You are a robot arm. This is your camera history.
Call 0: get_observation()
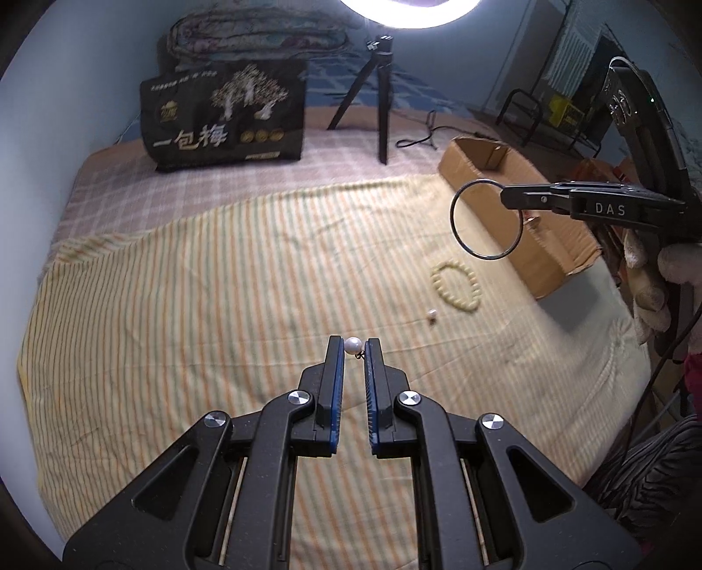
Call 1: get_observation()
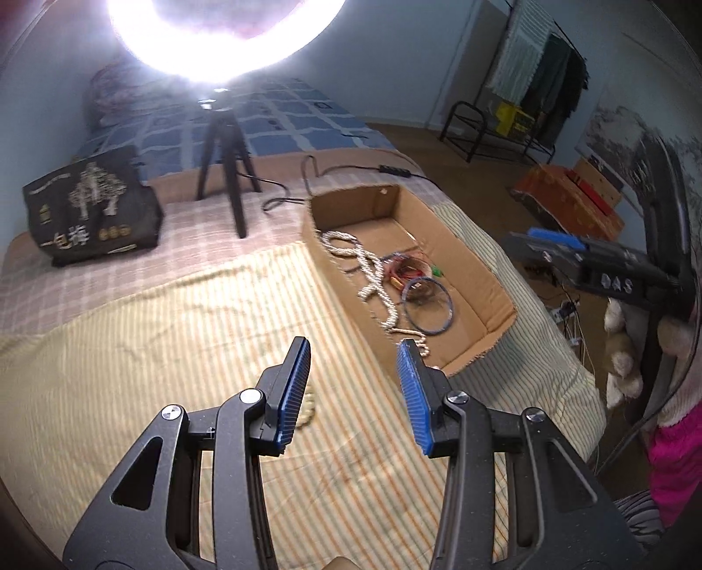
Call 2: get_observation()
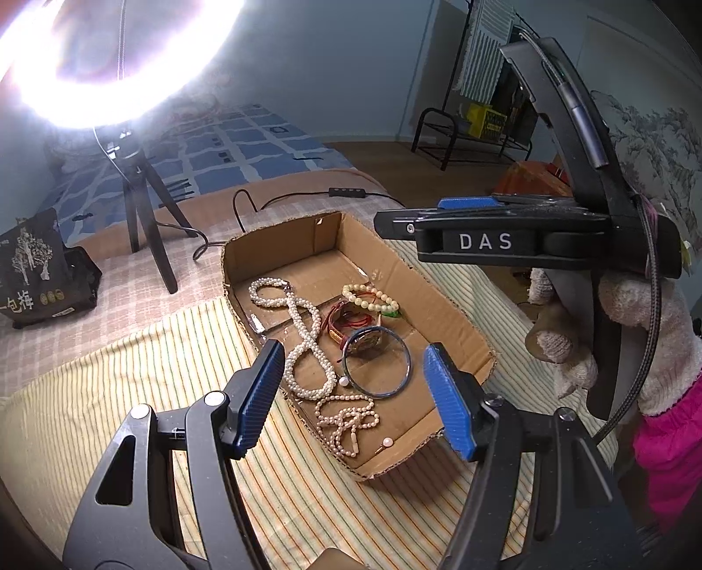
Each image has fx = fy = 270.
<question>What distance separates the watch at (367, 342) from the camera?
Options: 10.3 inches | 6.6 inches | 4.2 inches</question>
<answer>10.3 inches</answer>
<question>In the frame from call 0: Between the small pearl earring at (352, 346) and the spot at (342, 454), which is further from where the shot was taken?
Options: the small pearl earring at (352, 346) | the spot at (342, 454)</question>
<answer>the spot at (342, 454)</answer>
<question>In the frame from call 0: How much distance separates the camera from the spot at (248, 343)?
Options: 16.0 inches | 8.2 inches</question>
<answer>8.2 inches</answer>
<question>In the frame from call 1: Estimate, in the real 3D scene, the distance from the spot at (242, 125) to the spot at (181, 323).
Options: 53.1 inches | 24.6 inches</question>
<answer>24.6 inches</answer>
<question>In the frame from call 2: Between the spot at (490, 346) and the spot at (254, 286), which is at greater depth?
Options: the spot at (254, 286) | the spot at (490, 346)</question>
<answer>the spot at (254, 286)</answer>
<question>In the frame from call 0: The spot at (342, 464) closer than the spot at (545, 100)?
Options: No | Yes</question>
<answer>Yes</answer>
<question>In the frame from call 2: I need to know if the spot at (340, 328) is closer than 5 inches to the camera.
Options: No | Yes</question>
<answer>No</answer>
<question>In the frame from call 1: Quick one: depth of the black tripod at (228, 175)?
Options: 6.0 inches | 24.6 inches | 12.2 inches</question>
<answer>12.2 inches</answer>
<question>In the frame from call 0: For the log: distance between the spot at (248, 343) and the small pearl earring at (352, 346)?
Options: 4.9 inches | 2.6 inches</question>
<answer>4.9 inches</answer>
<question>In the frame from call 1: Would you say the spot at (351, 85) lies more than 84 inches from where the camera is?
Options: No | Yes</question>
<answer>No</answer>
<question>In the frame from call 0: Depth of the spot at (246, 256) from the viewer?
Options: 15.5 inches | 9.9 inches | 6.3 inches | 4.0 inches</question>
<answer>9.9 inches</answer>
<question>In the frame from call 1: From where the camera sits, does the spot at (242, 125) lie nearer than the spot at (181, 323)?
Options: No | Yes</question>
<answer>No</answer>
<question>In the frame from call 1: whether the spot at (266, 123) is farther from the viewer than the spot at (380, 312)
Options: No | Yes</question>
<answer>Yes</answer>
